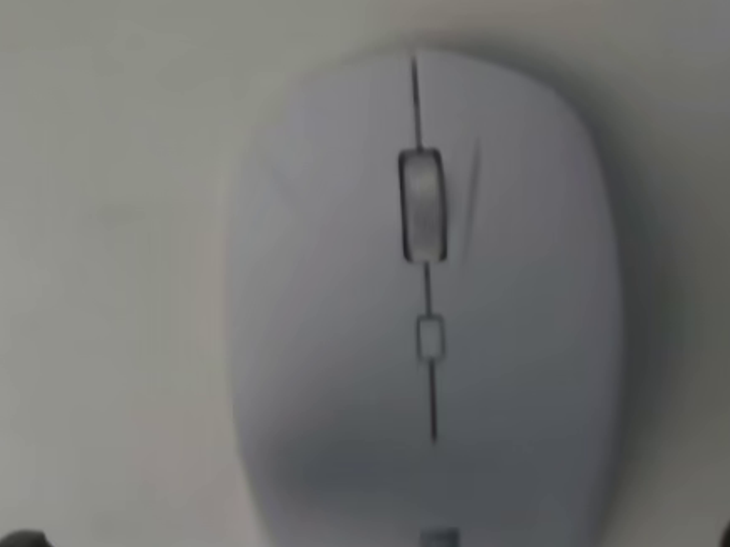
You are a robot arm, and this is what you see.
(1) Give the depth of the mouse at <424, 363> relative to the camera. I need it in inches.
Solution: 5.7 in
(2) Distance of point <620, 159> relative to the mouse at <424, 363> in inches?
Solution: 2.1 in
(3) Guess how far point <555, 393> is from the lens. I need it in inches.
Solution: 5.8 in
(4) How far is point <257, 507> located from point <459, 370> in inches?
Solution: 1.5 in
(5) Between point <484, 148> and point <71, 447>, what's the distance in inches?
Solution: 3.4 in
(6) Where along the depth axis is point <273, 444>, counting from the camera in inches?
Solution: 5.8 in
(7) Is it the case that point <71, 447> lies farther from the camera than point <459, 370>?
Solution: Yes
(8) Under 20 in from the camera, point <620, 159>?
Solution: Yes
